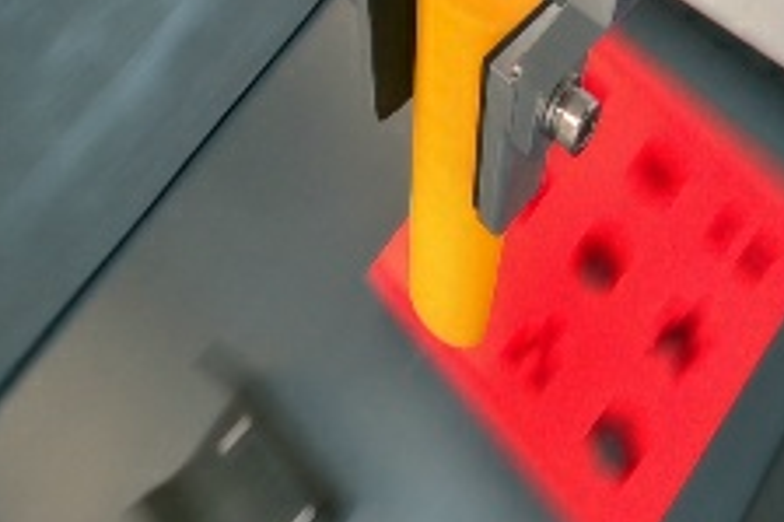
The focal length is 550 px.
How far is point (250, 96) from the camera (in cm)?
53.2
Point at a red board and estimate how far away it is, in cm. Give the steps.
Pixel: (649, 275)
Endpoints: (488, 425), (770, 158)
Apparent span = √((770 - 488)² + (425 - 158)²) = 388 px
Actual span ≈ 28.9 cm
Depth = focal length × actual span / apparent span = 550 × 28.9 / 388 = 41.0 cm
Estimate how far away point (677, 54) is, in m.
0.48
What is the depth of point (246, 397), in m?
0.45
